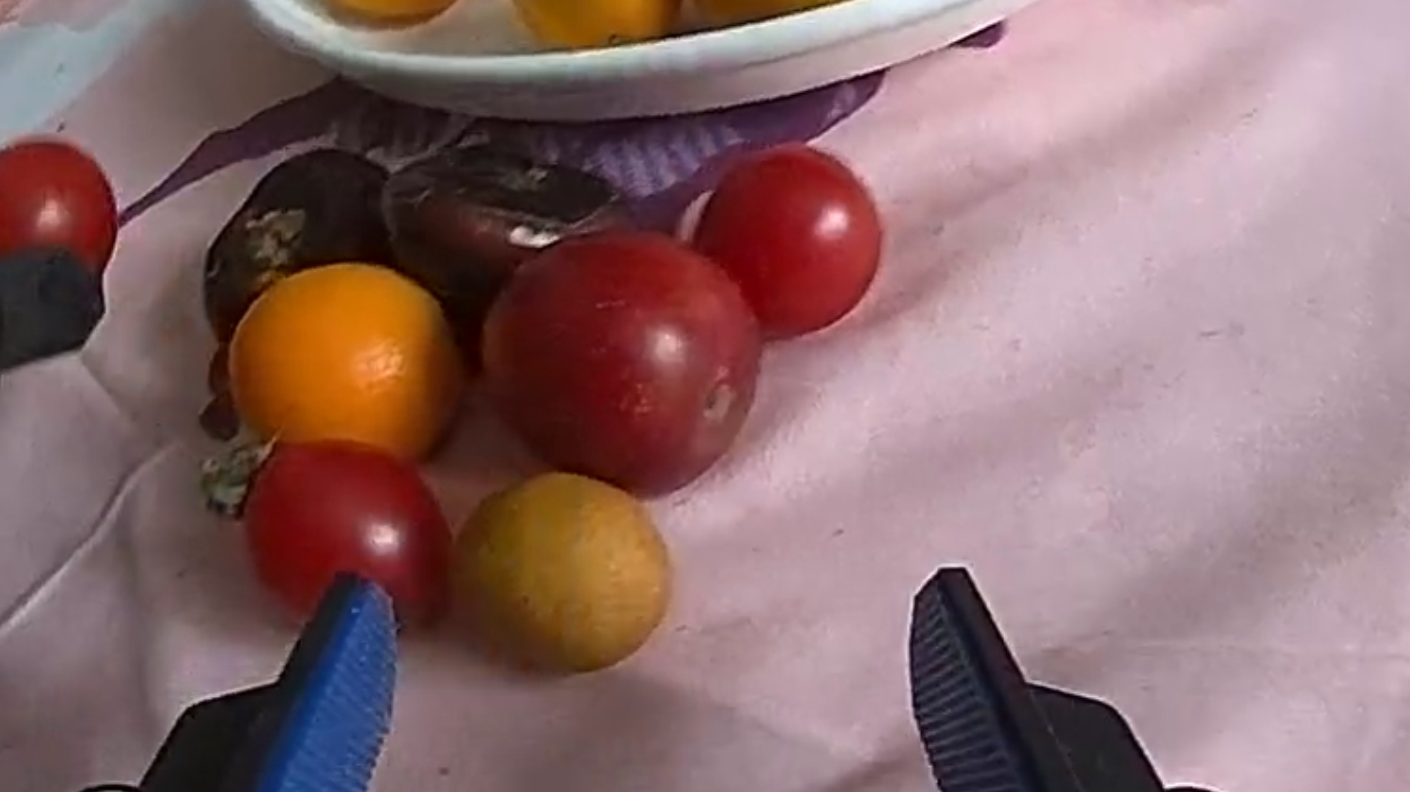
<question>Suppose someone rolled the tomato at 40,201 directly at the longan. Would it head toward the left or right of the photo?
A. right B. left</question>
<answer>A</answer>
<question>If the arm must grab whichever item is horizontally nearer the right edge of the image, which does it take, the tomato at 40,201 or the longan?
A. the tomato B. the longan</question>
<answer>B</answer>
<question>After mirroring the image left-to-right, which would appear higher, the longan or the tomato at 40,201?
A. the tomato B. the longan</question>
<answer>A</answer>
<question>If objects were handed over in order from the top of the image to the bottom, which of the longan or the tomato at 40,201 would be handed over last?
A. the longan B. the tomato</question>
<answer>A</answer>
